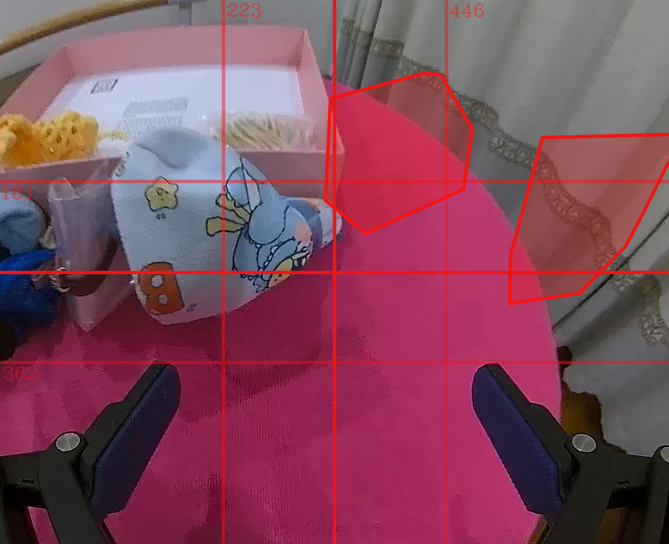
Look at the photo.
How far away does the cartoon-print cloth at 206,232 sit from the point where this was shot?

132 mm

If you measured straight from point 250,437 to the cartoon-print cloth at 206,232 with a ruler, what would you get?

99 mm

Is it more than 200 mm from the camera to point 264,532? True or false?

false

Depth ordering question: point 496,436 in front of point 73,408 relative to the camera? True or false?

true

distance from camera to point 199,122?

288 mm

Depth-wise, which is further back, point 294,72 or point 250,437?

point 294,72

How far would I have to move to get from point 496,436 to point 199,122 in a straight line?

316 mm

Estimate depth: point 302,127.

256 mm

